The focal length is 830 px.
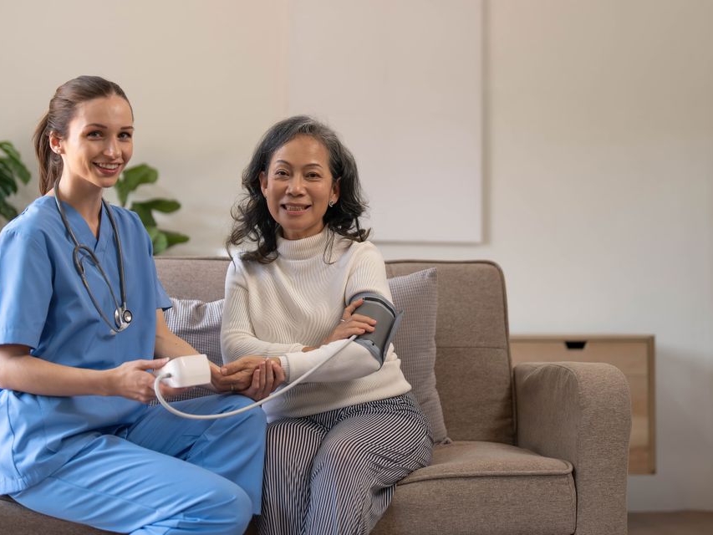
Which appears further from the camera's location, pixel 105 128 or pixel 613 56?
pixel 613 56

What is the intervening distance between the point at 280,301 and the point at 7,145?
1.83m

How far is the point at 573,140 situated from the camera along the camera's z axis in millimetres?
3354

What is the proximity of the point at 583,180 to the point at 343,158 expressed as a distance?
1.71m

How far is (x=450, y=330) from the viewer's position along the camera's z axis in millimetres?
2174

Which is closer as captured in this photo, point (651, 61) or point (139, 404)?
point (139, 404)

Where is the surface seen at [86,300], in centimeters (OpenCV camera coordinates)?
(-47, 6, 147)

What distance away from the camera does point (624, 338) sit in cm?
298

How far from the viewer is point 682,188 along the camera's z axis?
3.35 meters

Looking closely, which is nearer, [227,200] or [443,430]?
[443,430]

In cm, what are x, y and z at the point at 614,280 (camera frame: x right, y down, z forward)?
(104, 5, 336)

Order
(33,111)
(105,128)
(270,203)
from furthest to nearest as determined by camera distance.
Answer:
1. (33,111)
2. (270,203)
3. (105,128)

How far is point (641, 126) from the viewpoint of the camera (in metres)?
3.36

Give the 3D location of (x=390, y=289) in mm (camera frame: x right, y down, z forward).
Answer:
(85, 55, 2078)

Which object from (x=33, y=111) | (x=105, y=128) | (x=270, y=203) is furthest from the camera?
(x=33, y=111)

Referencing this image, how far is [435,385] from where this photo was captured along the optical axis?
6.94ft

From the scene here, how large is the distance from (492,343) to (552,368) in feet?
0.94

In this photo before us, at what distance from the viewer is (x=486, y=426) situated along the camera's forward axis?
6.91 ft

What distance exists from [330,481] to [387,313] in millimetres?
372

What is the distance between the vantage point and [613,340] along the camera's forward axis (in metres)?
2.98

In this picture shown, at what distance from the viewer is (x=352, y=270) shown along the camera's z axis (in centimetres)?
181

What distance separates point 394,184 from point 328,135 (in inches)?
56.0

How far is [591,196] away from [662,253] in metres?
0.37
